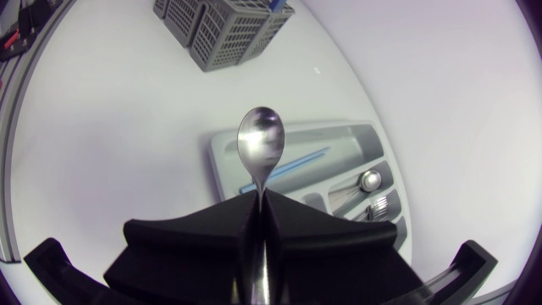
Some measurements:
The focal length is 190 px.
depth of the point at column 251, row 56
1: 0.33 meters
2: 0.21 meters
1
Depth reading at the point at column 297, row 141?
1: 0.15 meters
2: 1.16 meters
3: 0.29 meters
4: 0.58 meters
3
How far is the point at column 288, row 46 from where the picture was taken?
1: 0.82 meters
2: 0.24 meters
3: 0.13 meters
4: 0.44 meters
4
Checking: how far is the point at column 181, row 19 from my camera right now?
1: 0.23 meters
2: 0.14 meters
1
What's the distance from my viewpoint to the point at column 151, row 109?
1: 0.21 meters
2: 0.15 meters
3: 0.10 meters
1
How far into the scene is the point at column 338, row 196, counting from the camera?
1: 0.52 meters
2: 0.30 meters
2
